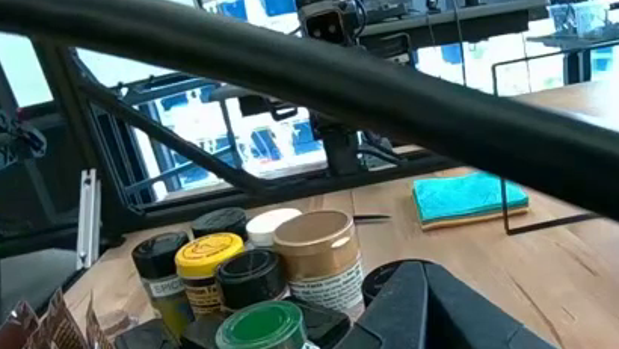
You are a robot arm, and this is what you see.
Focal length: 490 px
**Question:** Suppose someone exchanges the positions of the black lid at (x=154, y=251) and the tan-lidded jar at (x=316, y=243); where would the black lid sit relative to the tan-lidded jar in the photo, right or left?
a. right
b. left
**Answer:** a

**Question:** In which direction, left or right, would the black lid travel across the frame if it were taken away from the middle?
a. left
b. right
**Answer:** a

